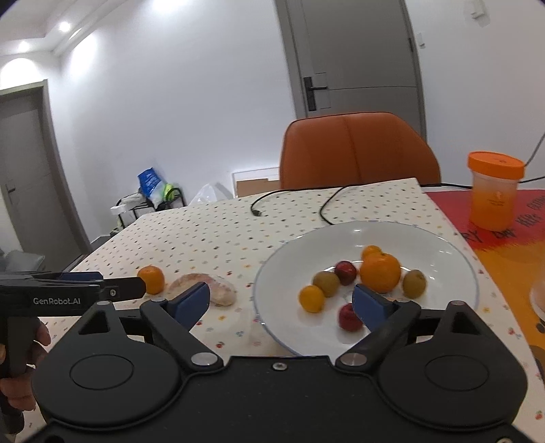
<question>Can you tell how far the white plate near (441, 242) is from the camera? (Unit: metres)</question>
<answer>0.235 metres.</answer>
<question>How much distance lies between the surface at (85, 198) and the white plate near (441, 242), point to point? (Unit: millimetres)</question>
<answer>3081 millimetres.</answer>
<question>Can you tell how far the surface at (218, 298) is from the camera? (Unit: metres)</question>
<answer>0.263 metres.</answer>
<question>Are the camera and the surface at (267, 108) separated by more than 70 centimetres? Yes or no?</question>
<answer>Yes.</answer>
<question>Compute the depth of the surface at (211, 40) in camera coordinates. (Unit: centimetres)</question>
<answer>141.4 centimetres.</answer>
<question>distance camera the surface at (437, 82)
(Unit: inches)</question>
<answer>43.3 inches.</answer>
